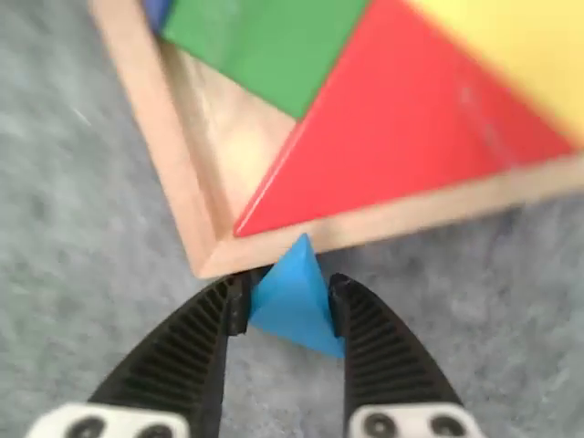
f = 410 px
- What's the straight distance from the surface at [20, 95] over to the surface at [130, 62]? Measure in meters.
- Estimated: 0.031 meters.
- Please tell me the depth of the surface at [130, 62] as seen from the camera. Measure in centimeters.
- Its depth is about 9.9 centimeters.
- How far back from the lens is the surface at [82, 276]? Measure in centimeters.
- It's 12.3 centimeters away.
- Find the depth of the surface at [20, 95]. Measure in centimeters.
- About 10.5 centimeters from the camera.
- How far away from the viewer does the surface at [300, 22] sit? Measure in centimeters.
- The camera is 10.2 centimeters from the surface at [300, 22].
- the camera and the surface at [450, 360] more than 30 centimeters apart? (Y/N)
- N
